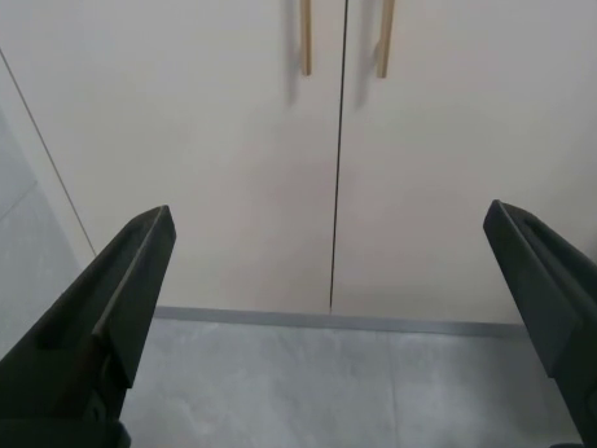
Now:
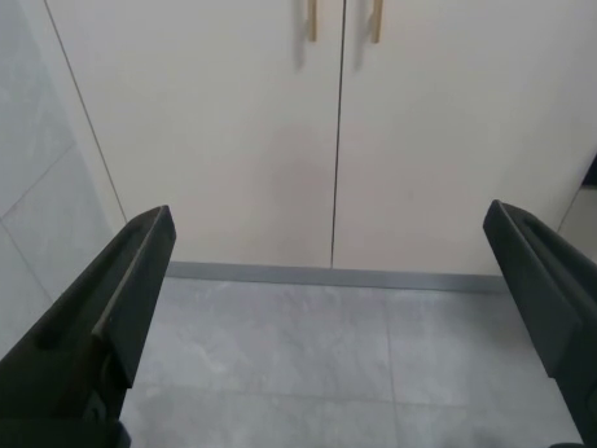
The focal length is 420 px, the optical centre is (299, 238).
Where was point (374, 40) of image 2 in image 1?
[381, 74]
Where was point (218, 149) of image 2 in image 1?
[199, 192]
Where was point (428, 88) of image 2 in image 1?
[443, 127]
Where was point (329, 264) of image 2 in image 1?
[328, 308]
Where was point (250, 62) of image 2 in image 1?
[233, 97]
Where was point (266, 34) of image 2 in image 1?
[251, 65]
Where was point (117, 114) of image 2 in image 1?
[81, 153]
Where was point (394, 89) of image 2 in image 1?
[403, 128]
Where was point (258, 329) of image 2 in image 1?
[249, 380]
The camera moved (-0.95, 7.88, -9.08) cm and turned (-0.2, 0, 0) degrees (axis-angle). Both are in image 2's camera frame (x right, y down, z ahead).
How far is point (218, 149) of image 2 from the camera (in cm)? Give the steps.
Same point in image 1: (199, 192)
Lens distortion: small
With the camera's turn undone = (199, 192) rotated by (0.2, 0, 0) degrees = (199, 191)
Disparity in y = 191 - 149 = 42 px
Pixels from centre = 191 - 238 = -47 px
Depth = (focal length × move down - pixels from centre × move ahead) / disparity = (420 × 7.88 - (-47) × (-9.08)) / 42 = (3309.6 - 426.76) / 42 = 2882.84 / 42 = 68.6 cm
